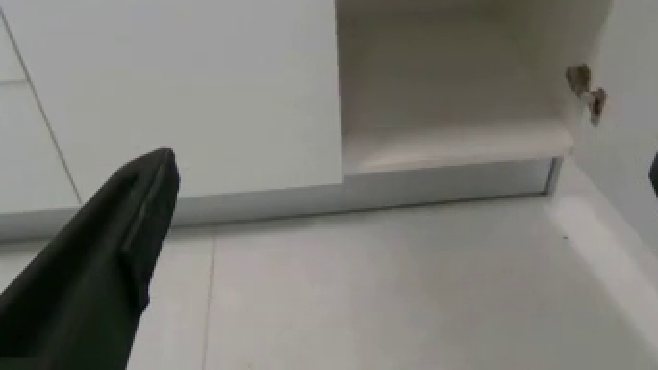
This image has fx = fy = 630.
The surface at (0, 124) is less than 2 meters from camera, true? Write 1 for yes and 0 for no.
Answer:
1
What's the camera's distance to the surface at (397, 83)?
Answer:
Roughly 1.089 meters.
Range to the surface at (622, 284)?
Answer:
Roughly 0.901 meters.
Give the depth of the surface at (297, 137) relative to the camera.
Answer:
Roughly 0.894 meters.
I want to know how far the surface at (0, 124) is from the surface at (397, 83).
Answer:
Roughly 0.604 meters.
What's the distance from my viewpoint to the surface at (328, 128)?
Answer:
Roughly 0.890 meters.
